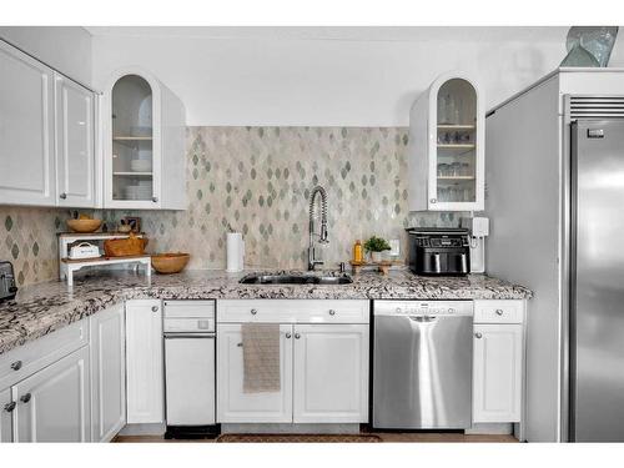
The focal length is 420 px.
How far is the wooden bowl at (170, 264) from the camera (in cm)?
294.7
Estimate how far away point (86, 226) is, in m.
2.734
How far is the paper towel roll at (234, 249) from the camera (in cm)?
304.1
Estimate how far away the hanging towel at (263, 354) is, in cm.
241.2
